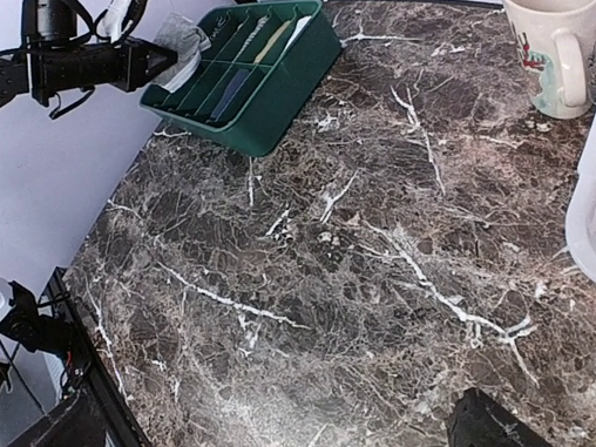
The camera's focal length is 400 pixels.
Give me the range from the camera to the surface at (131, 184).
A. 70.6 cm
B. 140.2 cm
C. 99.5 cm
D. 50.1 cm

A. 70.6 cm

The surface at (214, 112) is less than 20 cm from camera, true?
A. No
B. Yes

A. No

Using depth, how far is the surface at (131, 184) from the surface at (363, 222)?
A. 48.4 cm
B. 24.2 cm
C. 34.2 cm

A. 48.4 cm

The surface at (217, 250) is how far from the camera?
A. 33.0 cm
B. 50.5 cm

B. 50.5 cm

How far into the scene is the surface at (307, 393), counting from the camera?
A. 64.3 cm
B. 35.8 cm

B. 35.8 cm

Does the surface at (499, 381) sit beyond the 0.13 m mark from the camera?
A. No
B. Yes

B. Yes

